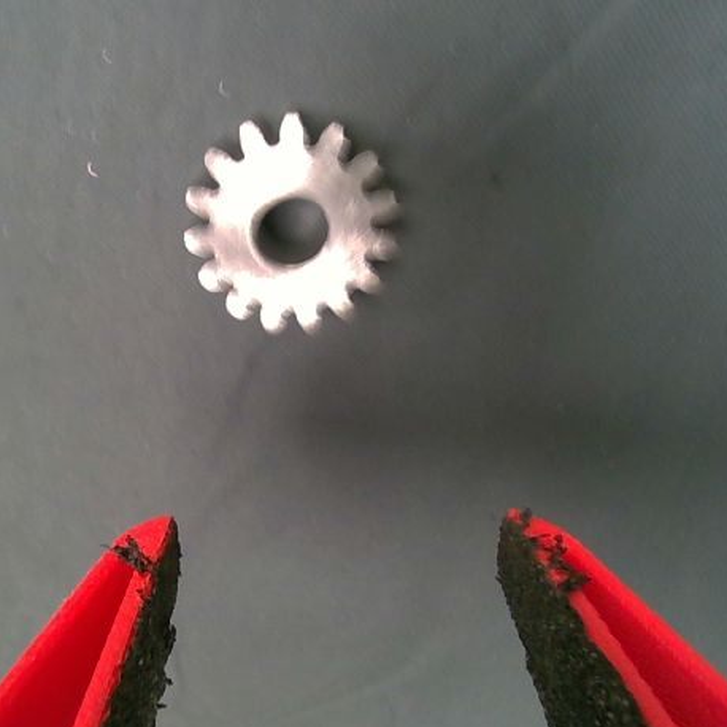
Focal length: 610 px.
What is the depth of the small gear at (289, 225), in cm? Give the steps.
True size: about 4.1 cm
Endpoints: (286, 320), (294, 114)
Apparent size = sqrt((294 - 286)^2 + (320 - 114)^2) = 206 px
Depth = focal length * true size / apparent size = 610 * 4.1 / 206 = 12.1 cm
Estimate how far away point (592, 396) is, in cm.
16.4
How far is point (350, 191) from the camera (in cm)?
11.7
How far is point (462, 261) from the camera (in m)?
0.148
